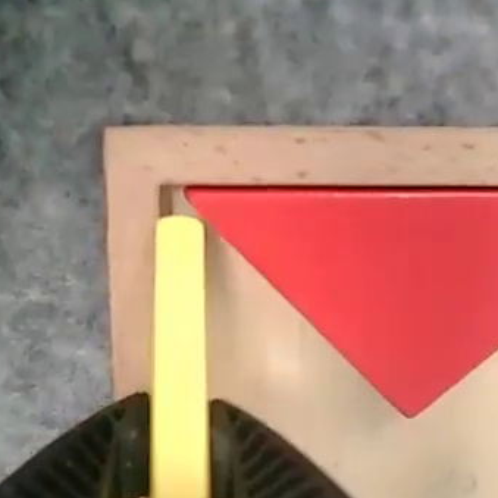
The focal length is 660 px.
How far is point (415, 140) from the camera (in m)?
0.123
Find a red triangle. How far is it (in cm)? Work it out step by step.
Pixel: (416, 276)
Edges: (425, 407), (426, 188)
Span in pixels = √((426 - 425)² + (407 - 188)²) = 219 px
Real span ≈ 4.7 cm
Depth = focal length × real span / span in pixels = 660 × 4.7 / 219 = 14.2 cm
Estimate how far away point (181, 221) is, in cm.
12.4
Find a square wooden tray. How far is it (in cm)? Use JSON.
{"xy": [132, 256], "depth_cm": 12.6}
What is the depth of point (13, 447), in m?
0.146
